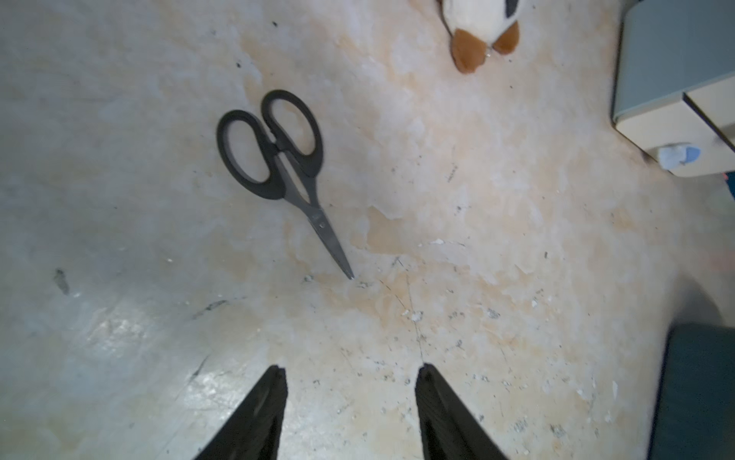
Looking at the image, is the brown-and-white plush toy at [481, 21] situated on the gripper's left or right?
Right.
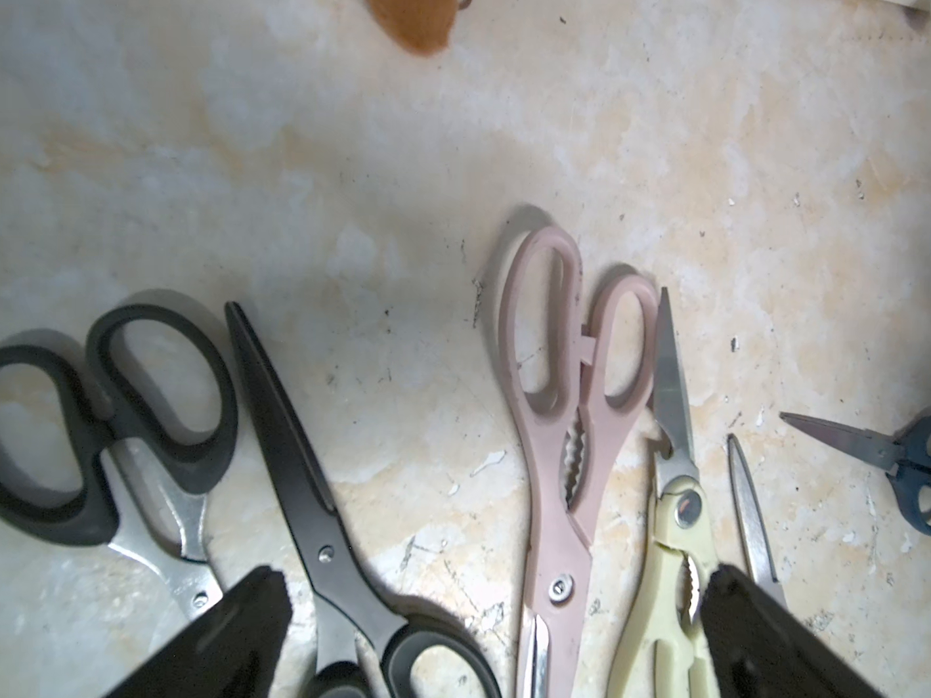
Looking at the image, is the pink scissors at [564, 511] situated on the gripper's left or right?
Right.
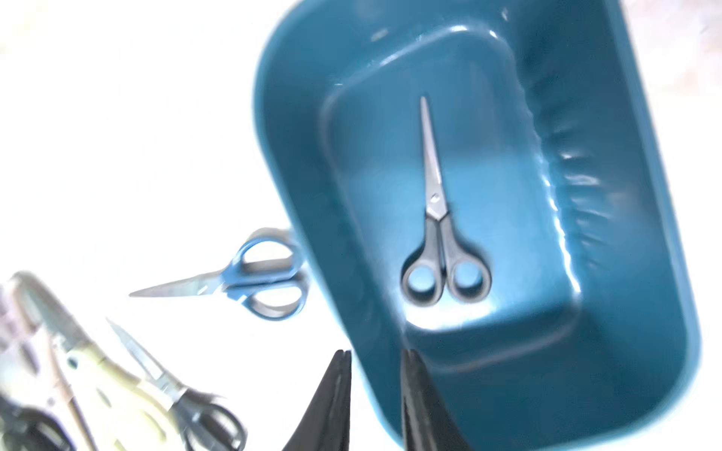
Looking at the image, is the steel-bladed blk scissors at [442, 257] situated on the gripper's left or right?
Right.
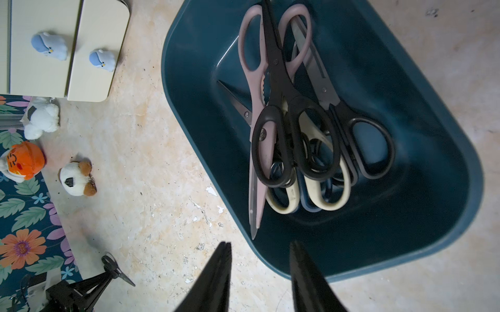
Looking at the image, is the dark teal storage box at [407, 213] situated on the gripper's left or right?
Right.
